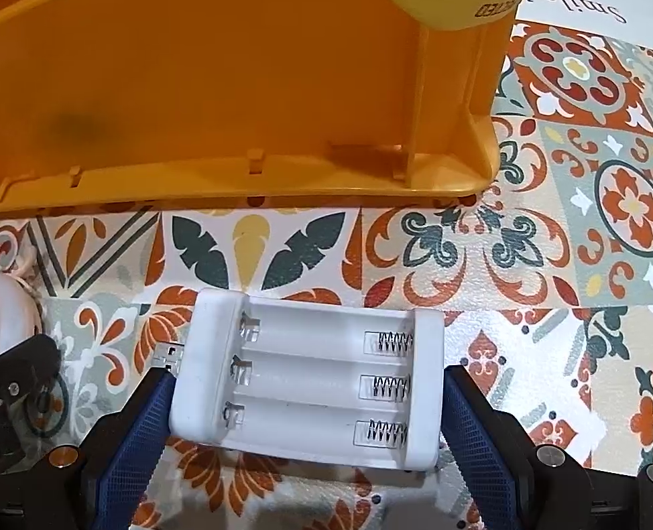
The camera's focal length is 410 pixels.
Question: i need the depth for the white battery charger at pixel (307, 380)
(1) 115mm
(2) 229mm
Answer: 1

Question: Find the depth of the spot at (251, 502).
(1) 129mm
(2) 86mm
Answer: 1

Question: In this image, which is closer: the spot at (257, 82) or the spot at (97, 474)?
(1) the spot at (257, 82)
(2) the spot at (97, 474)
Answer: 2

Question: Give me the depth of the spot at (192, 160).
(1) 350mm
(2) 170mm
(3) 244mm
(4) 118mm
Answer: 2

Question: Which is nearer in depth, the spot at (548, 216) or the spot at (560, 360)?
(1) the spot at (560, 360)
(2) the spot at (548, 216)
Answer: 1

